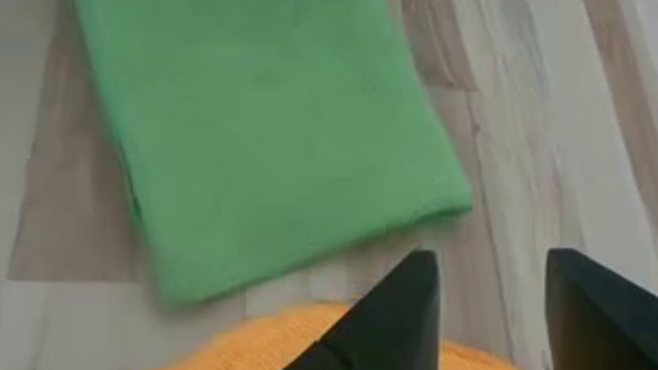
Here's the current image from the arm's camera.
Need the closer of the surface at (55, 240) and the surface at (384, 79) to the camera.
The surface at (55, 240).

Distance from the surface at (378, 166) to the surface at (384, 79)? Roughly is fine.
5 cm.

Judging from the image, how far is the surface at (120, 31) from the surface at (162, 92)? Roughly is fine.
4 cm.

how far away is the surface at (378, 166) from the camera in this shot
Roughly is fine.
35 cm.

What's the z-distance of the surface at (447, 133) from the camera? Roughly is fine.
37 cm.

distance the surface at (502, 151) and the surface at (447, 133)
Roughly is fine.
3 cm.

